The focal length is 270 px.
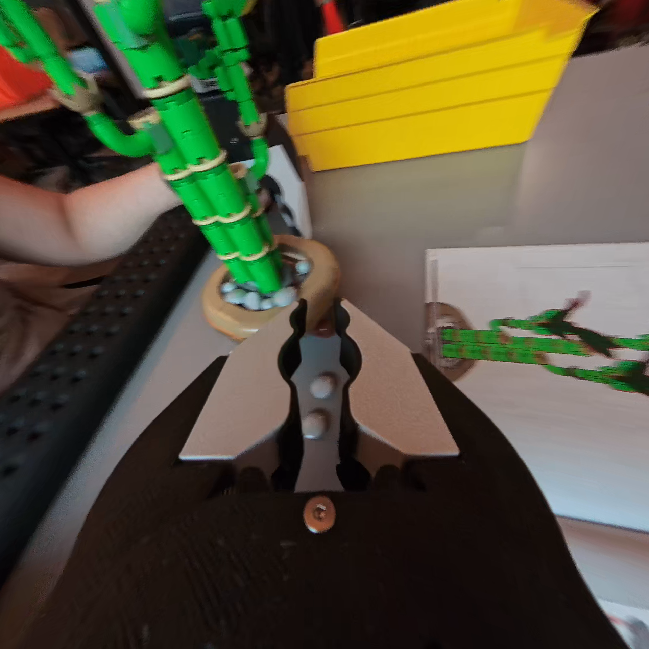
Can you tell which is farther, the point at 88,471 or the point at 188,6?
the point at 88,471

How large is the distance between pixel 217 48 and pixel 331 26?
16.409 ft

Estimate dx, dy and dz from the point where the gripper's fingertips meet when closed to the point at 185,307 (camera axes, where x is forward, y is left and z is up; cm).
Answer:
(12.1, 13.9, 0.4)

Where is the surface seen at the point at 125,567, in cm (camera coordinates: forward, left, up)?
(4.4, 3.2, -3.9)

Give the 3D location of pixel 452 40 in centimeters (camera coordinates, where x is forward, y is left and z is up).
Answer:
(39.2, -18.4, 40.9)

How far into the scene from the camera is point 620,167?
0.27 meters

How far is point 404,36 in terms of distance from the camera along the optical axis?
0.40 metres

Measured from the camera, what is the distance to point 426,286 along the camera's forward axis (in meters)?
0.23

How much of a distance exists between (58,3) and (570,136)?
542.3cm

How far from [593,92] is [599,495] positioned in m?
0.50

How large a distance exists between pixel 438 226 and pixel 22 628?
39.8 cm

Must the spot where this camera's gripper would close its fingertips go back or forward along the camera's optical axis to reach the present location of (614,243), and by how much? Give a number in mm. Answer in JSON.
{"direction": "forward", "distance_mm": 63}

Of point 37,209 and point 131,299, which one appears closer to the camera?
point 131,299

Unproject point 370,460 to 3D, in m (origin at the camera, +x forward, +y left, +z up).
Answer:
(0.071, -0.012, -0.035)

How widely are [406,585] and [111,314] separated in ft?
1.00

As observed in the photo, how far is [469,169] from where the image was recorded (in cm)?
31.7

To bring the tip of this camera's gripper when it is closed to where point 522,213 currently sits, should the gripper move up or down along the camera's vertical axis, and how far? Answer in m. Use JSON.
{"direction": "up", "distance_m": 0.091}

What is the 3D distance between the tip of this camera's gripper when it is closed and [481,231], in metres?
0.19

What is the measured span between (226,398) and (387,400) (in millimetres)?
46

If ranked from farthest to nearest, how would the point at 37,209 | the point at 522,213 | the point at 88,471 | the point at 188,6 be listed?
the point at 37,209, the point at 522,213, the point at 88,471, the point at 188,6

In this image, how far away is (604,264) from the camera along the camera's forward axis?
207mm

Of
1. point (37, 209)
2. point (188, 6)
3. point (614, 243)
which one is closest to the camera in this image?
point (188, 6)

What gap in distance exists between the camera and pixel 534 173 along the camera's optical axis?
0.943ft

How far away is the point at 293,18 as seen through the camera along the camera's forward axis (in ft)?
7.25

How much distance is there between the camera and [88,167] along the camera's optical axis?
8.327ft

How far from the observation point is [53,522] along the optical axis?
6.90 inches

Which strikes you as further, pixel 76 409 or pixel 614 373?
pixel 76 409
